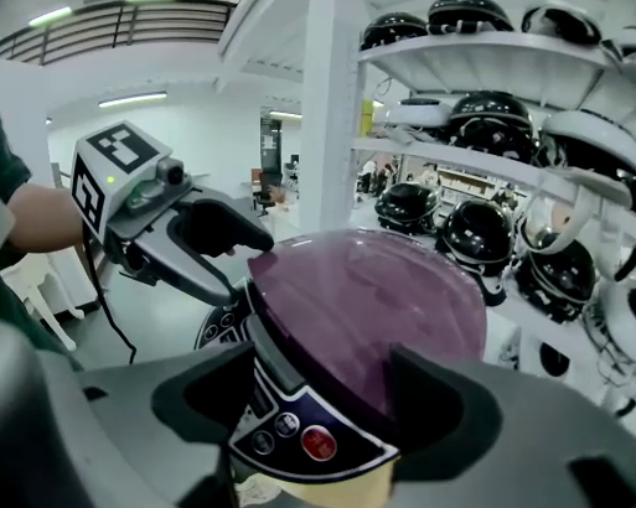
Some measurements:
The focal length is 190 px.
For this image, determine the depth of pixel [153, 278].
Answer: 6.7 in
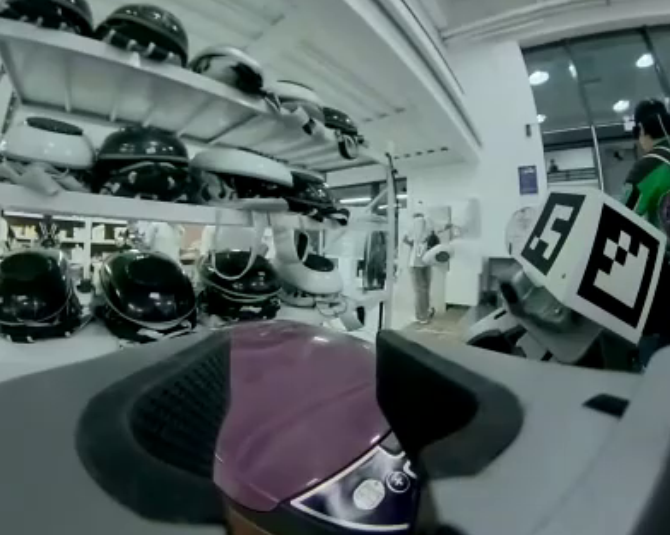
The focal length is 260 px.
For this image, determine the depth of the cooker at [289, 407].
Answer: 8.6 in
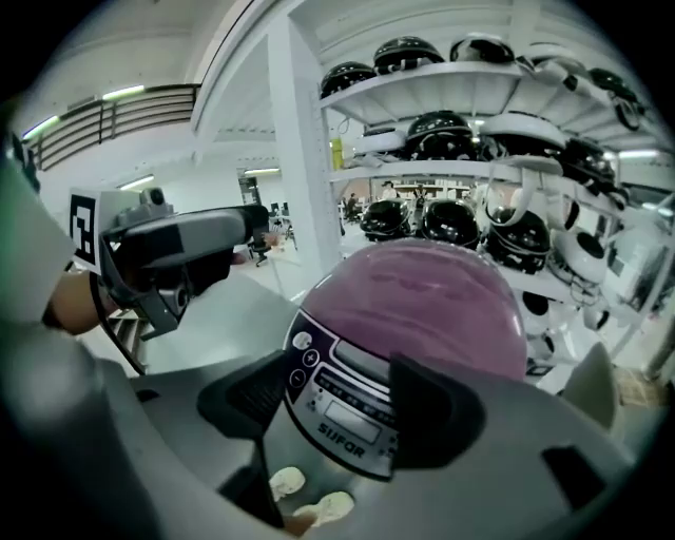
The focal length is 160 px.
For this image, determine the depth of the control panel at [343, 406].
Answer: 3.7 in
